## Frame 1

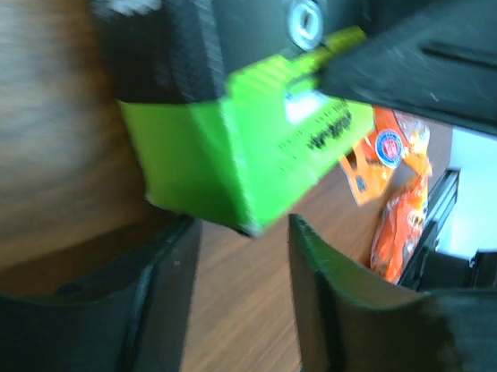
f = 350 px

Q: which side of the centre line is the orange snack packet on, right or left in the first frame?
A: right
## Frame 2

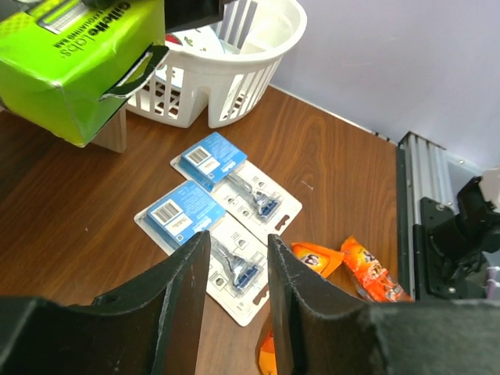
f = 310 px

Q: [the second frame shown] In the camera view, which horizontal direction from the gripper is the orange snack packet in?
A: right
